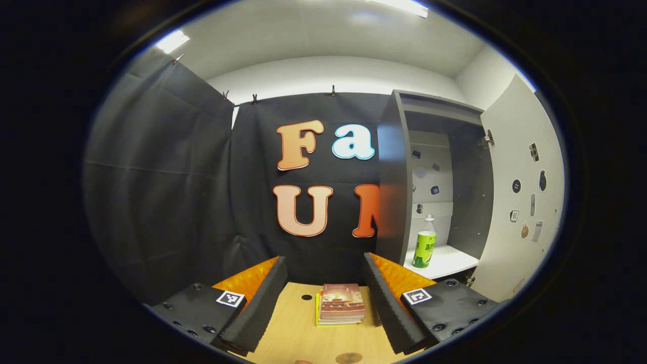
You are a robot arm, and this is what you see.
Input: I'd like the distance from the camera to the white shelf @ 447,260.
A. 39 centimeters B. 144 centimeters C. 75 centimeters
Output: A
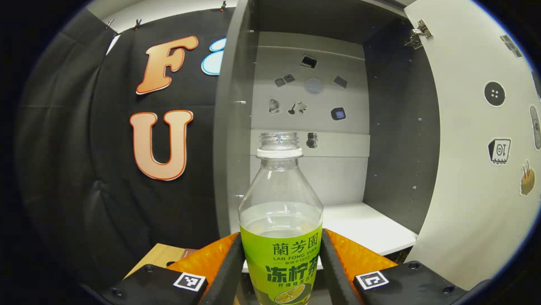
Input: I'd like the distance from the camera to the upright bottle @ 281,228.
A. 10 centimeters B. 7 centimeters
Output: A
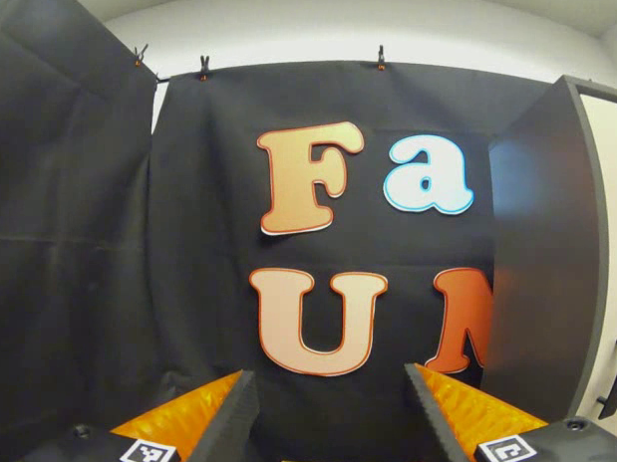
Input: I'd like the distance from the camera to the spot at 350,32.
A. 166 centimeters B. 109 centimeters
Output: B
